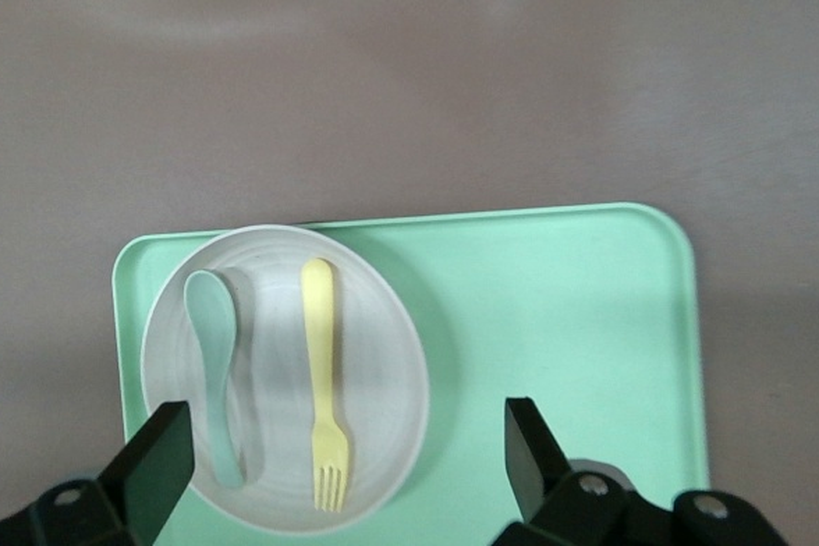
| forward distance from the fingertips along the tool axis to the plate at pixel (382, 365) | 17.8 centimetres |
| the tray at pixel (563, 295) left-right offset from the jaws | 11.8 centimetres right |
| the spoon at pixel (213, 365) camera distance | 36.2 centimetres |
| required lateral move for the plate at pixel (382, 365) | right |
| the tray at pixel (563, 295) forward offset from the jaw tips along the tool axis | 15.3 centimetres |
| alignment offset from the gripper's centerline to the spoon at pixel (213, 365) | 10.3 centimetres left, 6.5 centimetres down |
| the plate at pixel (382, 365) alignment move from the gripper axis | 1.1 centimetres right, 5.9 centimetres down |
